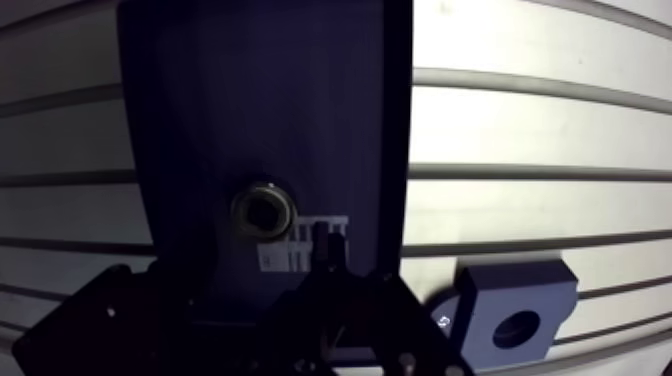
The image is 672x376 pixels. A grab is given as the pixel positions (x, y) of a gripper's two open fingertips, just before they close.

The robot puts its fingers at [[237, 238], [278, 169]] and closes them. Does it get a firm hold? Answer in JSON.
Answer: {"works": true}

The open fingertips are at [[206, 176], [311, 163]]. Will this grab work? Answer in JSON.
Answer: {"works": false, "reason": "slips"}

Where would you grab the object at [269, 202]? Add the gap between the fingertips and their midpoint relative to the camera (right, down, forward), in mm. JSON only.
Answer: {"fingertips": [[207, 215], [326, 216]], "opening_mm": 64, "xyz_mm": [-35, 9, 198]}

